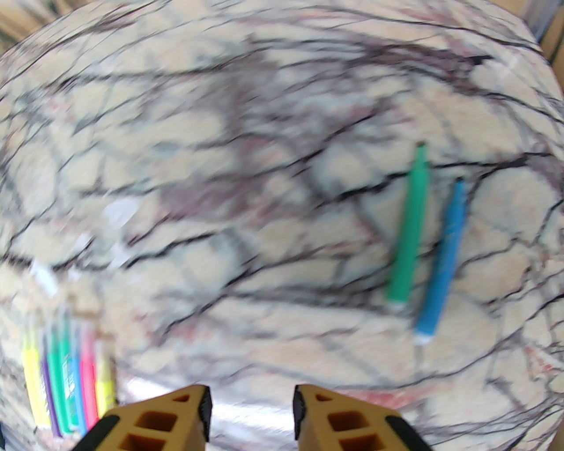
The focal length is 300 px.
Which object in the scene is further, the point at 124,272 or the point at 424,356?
the point at 124,272

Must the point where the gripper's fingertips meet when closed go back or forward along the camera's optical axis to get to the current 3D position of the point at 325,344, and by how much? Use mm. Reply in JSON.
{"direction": "forward", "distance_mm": 92}

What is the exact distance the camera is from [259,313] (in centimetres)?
19.3

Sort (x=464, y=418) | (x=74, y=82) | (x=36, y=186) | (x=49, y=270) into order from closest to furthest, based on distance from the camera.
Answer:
1. (x=464, y=418)
2. (x=49, y=270)
3. (x=36, y=186)
4. (x=74, y=82)

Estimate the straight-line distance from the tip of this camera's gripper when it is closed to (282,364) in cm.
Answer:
10.5

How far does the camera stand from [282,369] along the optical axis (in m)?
0.183

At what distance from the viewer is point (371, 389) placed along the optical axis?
169mm

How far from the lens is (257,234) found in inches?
7.98

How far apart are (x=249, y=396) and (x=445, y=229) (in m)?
0.179

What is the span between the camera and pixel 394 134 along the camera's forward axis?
19.8 centimetres

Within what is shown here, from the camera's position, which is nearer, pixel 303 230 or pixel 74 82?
pixel 303 230

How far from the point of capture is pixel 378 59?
0.212 metres

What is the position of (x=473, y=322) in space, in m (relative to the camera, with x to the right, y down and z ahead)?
(0.163, 0.070, 0.162)

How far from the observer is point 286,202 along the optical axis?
20.3 centimetres

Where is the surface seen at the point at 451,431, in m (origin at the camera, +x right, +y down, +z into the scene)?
(0.159, 0.163, 0.146)

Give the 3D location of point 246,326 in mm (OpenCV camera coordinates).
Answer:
(-5, 66, 193)

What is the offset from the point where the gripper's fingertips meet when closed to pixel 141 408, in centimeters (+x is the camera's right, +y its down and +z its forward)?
(-3.3, 0.0, -2.5)

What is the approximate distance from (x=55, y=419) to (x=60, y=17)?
2.132 feet

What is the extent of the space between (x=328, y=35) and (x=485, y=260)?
0.237 meters

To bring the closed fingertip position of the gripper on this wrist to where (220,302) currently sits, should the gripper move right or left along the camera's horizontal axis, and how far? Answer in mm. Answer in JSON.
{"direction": "left", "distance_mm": 26}

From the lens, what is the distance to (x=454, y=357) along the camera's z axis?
0.527 feet

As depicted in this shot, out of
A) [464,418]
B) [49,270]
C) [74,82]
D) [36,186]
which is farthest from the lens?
[74,82]

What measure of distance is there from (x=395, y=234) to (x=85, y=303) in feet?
0.825

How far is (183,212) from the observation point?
21.5cm

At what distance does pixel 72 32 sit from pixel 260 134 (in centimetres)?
39.0

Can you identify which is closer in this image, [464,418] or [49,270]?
[464,418]

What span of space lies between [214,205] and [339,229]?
9.0 centimetres
